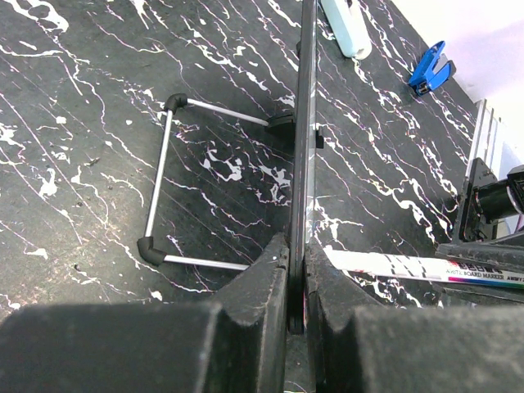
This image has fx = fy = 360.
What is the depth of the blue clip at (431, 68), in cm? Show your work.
Real size ≈ 5.8 cm
Opposite edges: (422, 58), (443, 82)
Size in pixels = √((443 − 422)² + (82 − 58)²) = 32 px
Depth = focal length × real size ÷ size in pixels = 360 × 5.8 ÷ 32 = 65.2 cm
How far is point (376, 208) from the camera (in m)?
0.452
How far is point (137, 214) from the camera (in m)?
0.281
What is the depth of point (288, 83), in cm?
42.8
